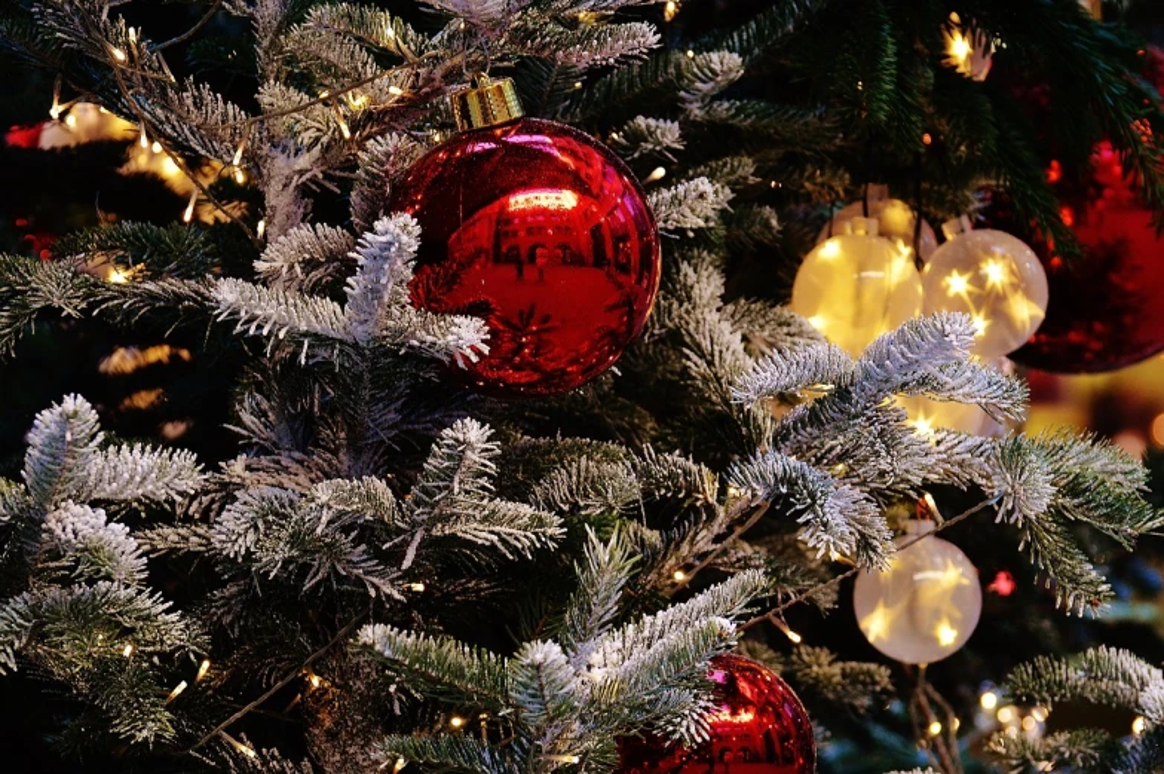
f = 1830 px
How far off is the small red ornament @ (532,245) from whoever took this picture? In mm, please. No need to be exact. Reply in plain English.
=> The camera depth at the small red ornament @ (532,245) is 504 mm.
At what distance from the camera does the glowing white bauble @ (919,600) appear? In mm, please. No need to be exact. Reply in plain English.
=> Relative to the camera, the glowing white bauble @ (919,600) sits at a depth of 711 mm.
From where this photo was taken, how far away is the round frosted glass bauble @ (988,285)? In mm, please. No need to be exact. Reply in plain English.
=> The camera is separated from the round frosted glass bauble @ (988,285) by 688 mm.
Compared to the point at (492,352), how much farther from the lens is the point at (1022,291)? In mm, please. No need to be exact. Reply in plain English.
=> Relative to the camera, the point at (1022,291) is deeper than the point at (492,352) by 176 mm.
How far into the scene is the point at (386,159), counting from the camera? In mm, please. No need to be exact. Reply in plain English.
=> The distance from the camera to the point at (386,159) comes out to 544 mm.
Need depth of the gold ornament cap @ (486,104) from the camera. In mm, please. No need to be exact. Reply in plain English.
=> The estimated depth of the gold ornament cap @ (486,104) from the camera is 530 mm.
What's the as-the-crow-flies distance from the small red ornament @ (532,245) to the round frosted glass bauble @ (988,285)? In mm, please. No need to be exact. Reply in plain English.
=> The small red ornament @ (532,245) and the round frosted glass bauble @ (988,285) sit about 248 mm from each other.
